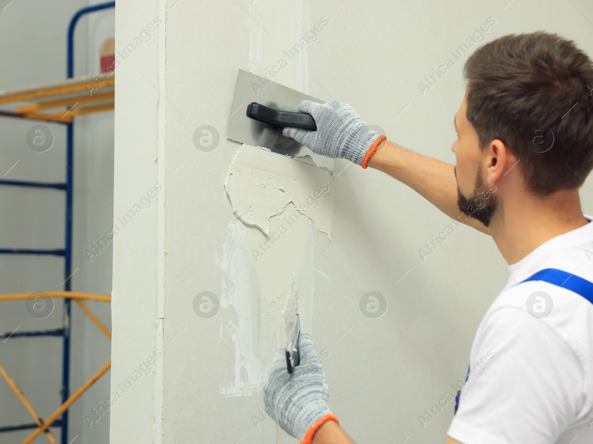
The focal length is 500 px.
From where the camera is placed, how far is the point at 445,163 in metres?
1.45

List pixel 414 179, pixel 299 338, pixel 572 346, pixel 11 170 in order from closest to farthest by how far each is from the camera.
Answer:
pixel 572 346 < pixel 299 338 < pixel 414 179 < pixel 11 170

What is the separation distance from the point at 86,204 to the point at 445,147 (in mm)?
2006

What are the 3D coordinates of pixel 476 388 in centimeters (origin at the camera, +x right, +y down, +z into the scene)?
(30, 27, 83)

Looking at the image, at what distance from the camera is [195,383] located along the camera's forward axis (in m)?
1.10

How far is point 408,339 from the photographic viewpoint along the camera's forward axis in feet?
5.49

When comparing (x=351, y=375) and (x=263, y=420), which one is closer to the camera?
(x=263, y=420)

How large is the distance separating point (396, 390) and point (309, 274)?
0.57 meters

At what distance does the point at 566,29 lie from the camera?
101 inches

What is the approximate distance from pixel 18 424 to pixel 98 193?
128cm

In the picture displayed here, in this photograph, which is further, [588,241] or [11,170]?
[11,170]

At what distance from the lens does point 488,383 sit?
2.66 ft

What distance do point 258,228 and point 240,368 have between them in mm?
338

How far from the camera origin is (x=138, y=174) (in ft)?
3.64

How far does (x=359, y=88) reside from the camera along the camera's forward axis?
1537mm

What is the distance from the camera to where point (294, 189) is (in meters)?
1.32

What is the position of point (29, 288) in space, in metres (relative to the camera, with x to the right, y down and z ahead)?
(-1.42, 0.36, 2.67)

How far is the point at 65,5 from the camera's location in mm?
2858

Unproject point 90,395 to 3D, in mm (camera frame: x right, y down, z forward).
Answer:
(-1157, 977, 2815)

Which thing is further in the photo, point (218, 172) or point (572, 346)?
point (218, 172)

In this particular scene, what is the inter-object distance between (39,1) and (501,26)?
2.41 m

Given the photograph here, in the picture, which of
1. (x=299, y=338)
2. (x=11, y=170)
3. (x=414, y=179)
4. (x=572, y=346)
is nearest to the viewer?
(x=572, y=346)

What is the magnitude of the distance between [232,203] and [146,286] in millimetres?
273
